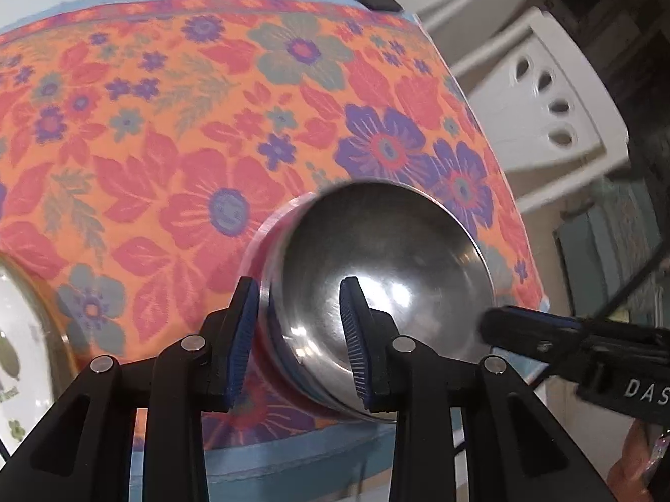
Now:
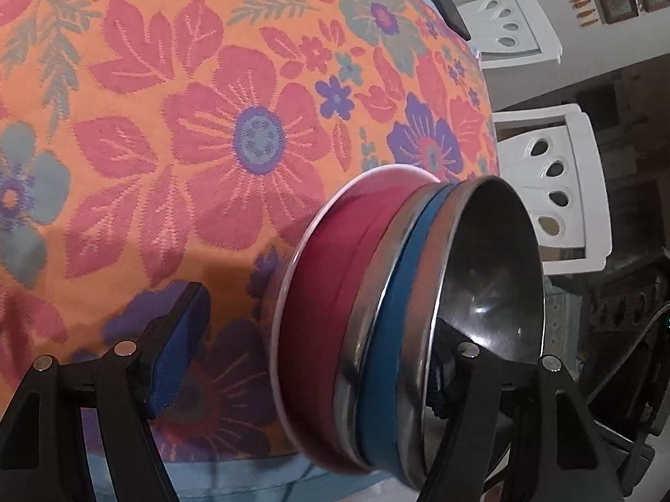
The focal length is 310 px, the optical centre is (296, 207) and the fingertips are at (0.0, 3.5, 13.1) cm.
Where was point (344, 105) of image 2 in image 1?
[287, 151]
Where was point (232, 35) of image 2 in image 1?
[183, 145]
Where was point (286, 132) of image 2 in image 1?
[246, 197]
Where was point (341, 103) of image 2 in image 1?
[283, 151]
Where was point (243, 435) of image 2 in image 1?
[291, 416]
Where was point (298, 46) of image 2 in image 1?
[234, 125]
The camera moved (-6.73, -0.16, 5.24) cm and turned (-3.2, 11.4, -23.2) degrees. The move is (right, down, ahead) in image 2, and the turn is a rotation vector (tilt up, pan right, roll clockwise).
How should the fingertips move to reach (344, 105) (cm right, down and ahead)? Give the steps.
Match in image 1: (287, 151)
Lens distortion: small
Corrected for the turn = (287, 151) rotated by (3.2, -11.4, 23.2) degrees = (253, 121)
Parallax in x = 253 − 344 = -91 px
Pixels from centre = 253 − 296 = -43 px
Depth = (focal length × move right − pixels from centre × move ahead) / parallax = (310 × (-6.73) − (-43) × 5.24) / (-91) = (-2086.3 − (-225.32)) / (-91) = -1860.98 / (-91) = 20.5 cm
Right of the camera ≈ 3.3 cm
Down from the camera ≈ -7.0 cm
From the fingertips = (right, down, depth) − fingertips = (3.3, -7.0, 20.5) − (0.0, 3.5, 13.1) = (3.3, -10.5, 7.4) cm
Between the fingers? no
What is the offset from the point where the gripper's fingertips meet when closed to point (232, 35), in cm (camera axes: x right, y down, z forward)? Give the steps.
Match in image 1: (183, 145)
Lens distortion: large, but it mostly cancels out here
Corrected for the turn = (183, 145) rotated by (3.2, -11.4, 23.2) degrees = (148, 63)
Parallax in x = 148 − 232 = -84 px
Pixels from centre = 148 − 296 = -148 px
Depth = (focal length × move right − pixels from centre × move ahead) / parallax = (310 × (-6.73) − (-148) × 5.24) / (-84) = (-2086.3 − (-775.52)) / (-84) = -1310.78 / (-84) = 15.6 cm
Right of the camera ≈ -3.6 cm
Down from the camera ≈ -9.9 cm
From the fingertips = (right, down, depth) − fingertips = (-3.6, -9.9, 15.6) − (0.0, 3.5, 13.1) = (-3.6, -13.4, 2.5) cm
Between the fingers? no
